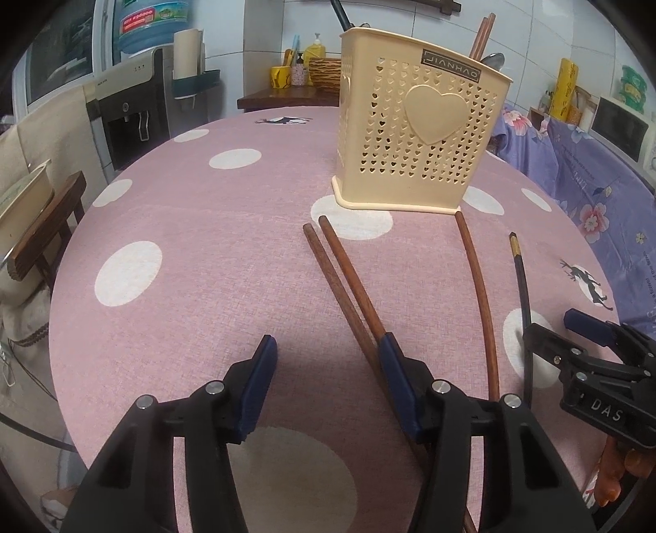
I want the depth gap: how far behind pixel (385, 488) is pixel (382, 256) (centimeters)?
9.9 centimetres

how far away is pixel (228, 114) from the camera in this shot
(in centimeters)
75.2 centimetres

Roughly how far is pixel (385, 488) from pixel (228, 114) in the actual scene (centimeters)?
105.3 centimetres

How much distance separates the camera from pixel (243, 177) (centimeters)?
25.0 centimetres

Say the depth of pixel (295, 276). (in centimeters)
16.2 centimetres

